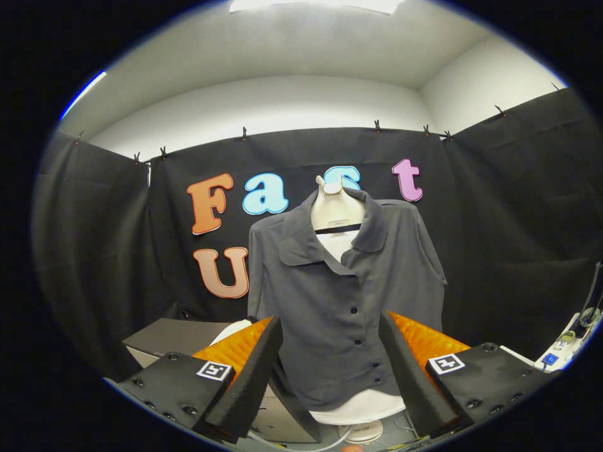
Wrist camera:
The camera is separated from the spot at pixel [215, 351] by 8 cm.
The z-distance from the camera to the spot at pixel [228, 195] is 110 cm.
Checking the spot at pixel [262, 299] against the spot at pixel [489, 202], the one with less depth is the spot at pixel [262, 299].
Relative to the camera, the spot at pixel [446, 162] sits at a depth of 122 cm.
